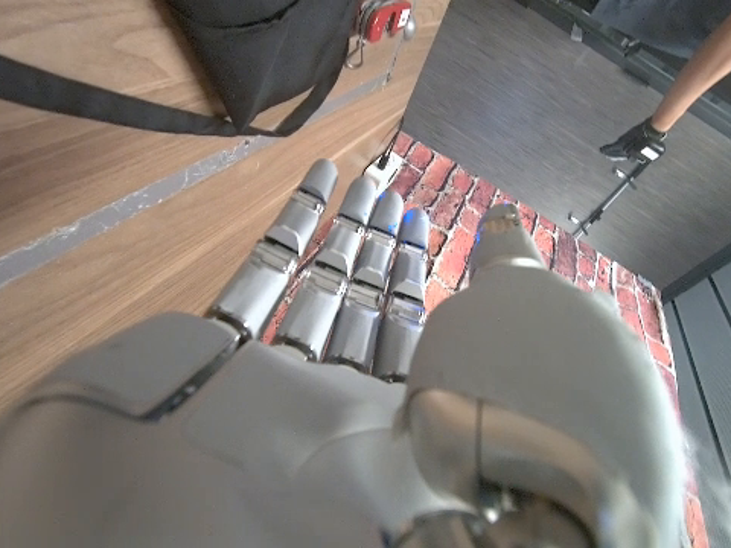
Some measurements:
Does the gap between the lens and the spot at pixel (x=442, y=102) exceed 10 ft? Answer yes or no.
No
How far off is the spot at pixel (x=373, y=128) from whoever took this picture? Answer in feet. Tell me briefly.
The distance from the camera to the spot at pixel (x=373, y=128) is 2.2 ft.
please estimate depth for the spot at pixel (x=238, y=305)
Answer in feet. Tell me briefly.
The spot at pixel (x=238, y=305) appears at a camera distance of 0.3 ft.
